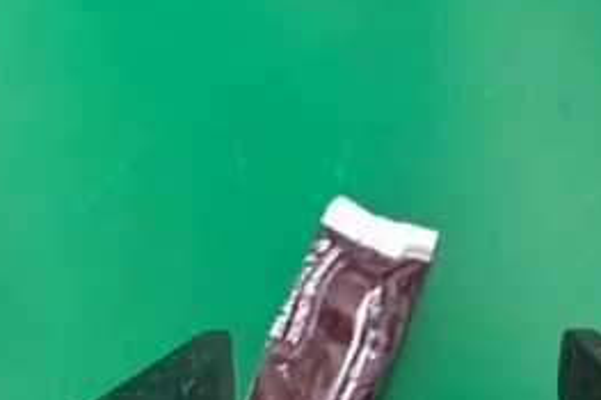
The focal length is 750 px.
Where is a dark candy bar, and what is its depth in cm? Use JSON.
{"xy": [337, 355], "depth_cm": 18.7}
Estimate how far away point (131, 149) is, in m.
0.231
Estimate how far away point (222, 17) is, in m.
0.240
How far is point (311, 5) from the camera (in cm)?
23.5
